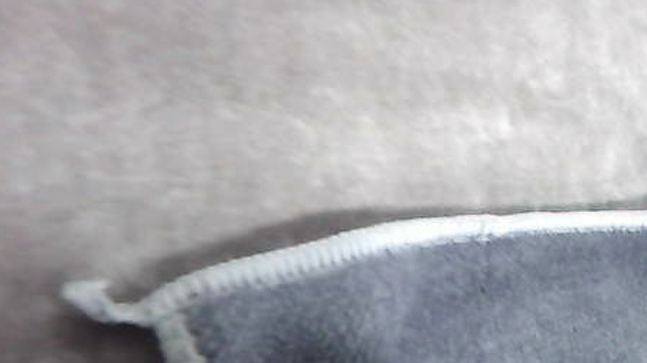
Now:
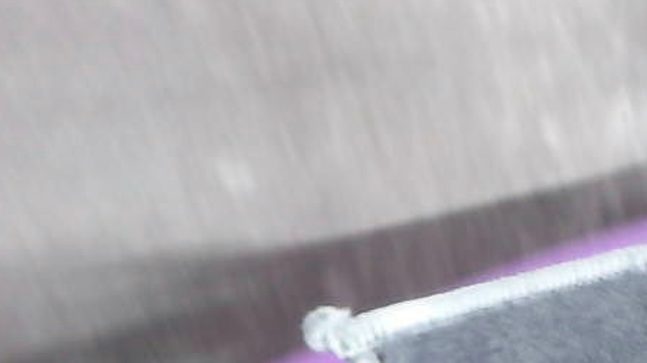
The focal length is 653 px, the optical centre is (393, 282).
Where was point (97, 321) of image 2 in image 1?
out of view
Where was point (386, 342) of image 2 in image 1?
moved
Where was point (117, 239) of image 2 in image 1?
out of view
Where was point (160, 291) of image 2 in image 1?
out of view
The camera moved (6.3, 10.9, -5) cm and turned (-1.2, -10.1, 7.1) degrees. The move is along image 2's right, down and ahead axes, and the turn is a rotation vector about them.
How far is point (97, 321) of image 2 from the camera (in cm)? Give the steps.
Same point in image 1: out of view, so can't triangulate
Depth ≈ 16.2 cm
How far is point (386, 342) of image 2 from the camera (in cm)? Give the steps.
Same point in image 1: it moved, so can't triangulate
Depth ≈ 14.8 cm
